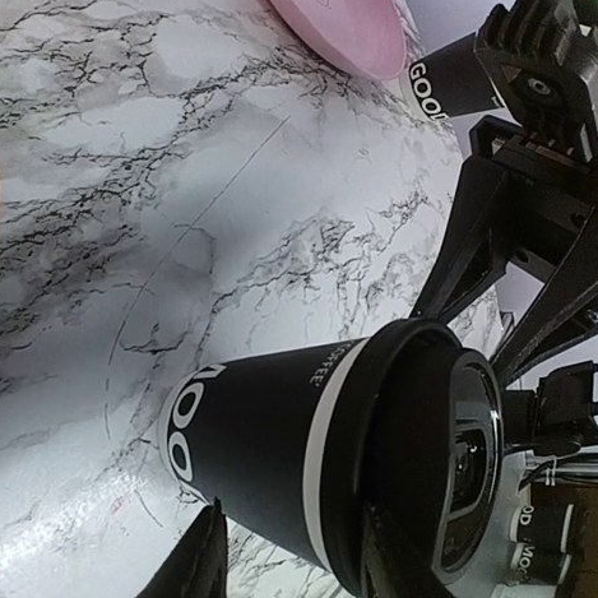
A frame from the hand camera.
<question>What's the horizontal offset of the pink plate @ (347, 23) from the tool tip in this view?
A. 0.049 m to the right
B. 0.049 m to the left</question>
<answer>A</answer>
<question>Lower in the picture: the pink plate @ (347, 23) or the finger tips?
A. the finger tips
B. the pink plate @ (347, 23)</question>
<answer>A</answer>
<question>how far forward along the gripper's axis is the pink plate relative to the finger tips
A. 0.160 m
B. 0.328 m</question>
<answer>B</answer>
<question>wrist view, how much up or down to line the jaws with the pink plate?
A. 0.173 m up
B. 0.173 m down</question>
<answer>A</answer>
